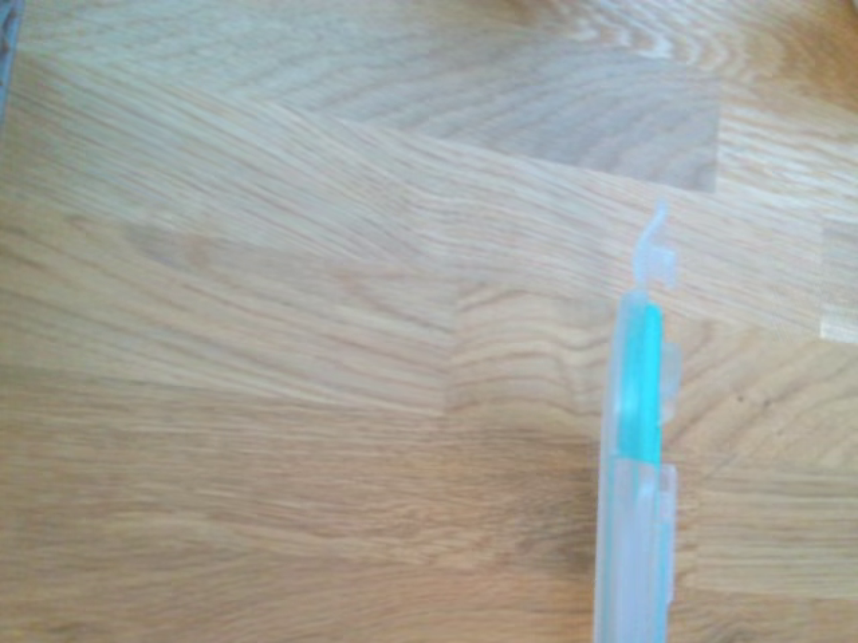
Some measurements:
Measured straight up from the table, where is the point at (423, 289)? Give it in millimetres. 0
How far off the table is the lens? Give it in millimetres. 274
